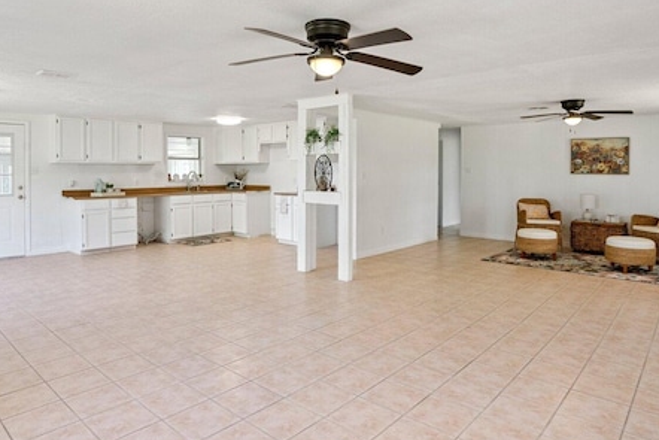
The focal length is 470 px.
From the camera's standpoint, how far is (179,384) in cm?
305

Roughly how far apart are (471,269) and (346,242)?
1.95 metres

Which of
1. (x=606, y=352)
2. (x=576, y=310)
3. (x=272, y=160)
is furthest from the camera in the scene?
(x=272, y=160)

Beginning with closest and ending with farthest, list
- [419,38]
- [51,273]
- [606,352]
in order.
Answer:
[419,38], [606,352], [51,273]

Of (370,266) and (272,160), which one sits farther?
(272,160)

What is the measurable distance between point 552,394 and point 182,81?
4.00m

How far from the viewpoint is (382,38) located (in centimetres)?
250

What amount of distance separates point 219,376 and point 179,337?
2.76ft

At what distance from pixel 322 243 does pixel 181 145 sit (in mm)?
3579

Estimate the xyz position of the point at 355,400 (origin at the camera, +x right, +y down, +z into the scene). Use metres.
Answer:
(0.15, 1.06, 2.88)

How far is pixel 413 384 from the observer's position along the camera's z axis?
3106mm

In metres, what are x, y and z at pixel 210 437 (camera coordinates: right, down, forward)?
(-0.61, 1.10, 2.47)

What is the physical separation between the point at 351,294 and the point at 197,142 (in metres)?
5.75

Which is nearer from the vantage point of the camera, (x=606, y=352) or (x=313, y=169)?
(x=606, y=352)

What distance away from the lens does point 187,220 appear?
8.64 meters

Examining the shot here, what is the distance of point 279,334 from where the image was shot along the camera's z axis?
3926mm

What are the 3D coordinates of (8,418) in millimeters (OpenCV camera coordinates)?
(-1782, 1091, 2605)

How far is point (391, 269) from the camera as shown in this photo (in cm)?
645

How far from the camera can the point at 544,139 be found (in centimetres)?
860

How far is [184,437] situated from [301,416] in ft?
2.07

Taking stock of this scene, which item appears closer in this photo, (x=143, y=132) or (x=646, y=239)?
(x=646, y=239)

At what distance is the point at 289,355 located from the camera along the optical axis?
11.5 ft

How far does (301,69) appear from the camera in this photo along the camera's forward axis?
4062 millimetres
